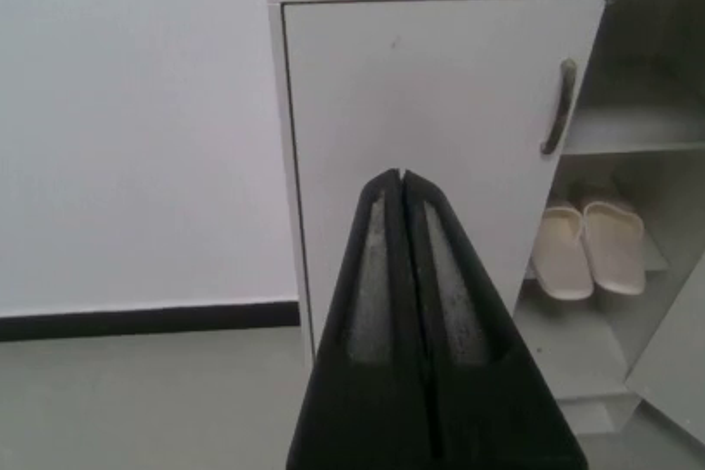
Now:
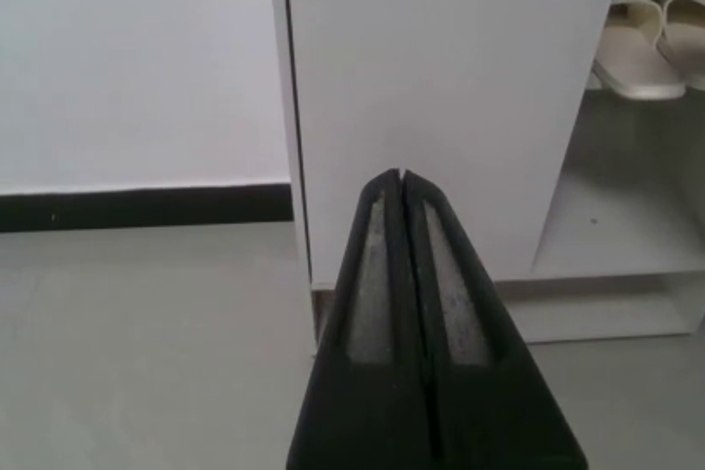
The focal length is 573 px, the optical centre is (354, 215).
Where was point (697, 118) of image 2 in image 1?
hidden
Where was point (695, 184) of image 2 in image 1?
[617, 321]
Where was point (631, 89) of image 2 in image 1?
[554, 290]
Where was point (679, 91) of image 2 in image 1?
[588, 292]
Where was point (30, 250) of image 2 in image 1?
[86, 355]
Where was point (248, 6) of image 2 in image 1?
[268, 187]
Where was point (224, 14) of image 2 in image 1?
[248, 192]
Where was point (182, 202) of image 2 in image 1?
[211, 314]
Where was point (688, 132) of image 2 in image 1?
hidden
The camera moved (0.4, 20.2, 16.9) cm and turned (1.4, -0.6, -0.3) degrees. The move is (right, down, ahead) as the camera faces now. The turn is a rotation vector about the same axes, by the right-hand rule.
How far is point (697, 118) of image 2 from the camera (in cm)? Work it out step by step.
Same point in image 1: hidden, so can't triangulate
Depth by eye ≈ 61.0 cm
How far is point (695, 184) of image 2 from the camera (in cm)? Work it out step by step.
Same point in image 1: (617, 321)
Lens distortion: small
Corrected for the turn = (617, 321) rotated by (-1.4, 0.6, 0.3) degrees = (625, 338)
Shift in y = 338 - 184 = 154 px
Pixels from centre = 338 - 215 = 123 px
Depth = (focal length · move down - pixels from centre · move ahead) / shift = (573 · 20.2 - 123 · 16.9) / 154 = (11574.6 - 2078.7) / 154 = 9495.9 / 154 = 61.7 cm
